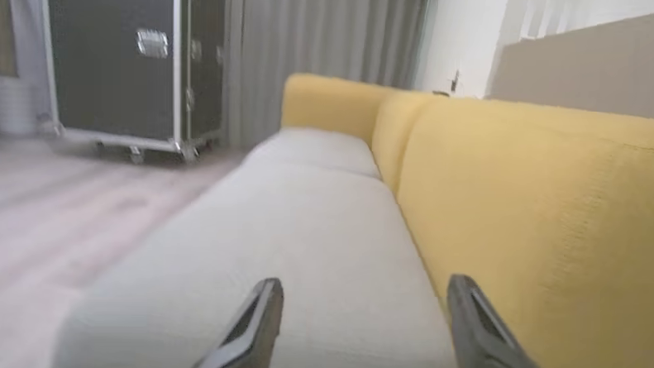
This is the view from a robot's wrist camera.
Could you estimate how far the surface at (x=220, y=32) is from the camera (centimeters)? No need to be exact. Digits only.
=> 318
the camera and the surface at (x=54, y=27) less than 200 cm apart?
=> No
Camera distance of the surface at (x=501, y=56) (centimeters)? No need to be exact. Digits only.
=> 162
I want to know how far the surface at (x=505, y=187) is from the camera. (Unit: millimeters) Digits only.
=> 593
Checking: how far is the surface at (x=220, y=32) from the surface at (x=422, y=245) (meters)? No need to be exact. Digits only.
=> 2.69
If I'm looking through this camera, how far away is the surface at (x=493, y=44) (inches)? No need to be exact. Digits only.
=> 66
